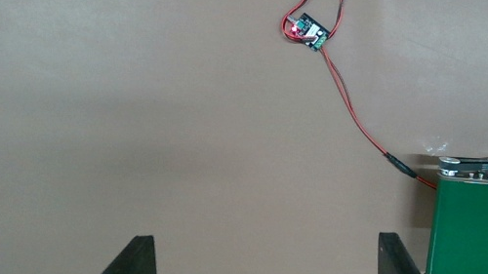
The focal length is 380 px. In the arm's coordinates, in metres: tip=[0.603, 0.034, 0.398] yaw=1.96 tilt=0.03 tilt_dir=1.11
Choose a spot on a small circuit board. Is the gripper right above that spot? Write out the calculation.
Small circuit board: pixel (309, 34)
Where the gripper would land: (280, 110)
Error right in the image: about 0.045 m
Error up in the image: about 0.112 m
Image right, in the arm's axes = (cos(yaw), sin(yaw)) = (cos(1.96), sin(1.96)) = (-0.379, 0.925)
Image up, in the arm's axes = (-sin(yaw), cos(yaw)) = (-0.925, -0.379)
Move = error right * image right + error up * image up = 0.045 * (-0.379, 0.925) + 0.112 * (-0.925, -0.379) = (-0.121, -0.001) m
New position = tip + move = (0.603, 0.034) + (-0.121, -0.001) = (0.482, 0.033) m
Distance to move = sqrt((-0.121)^2 + (-0.001)^2) = 0.121 m
Lined up (within 0.02 m)? 0.121 >= 0.02, so no
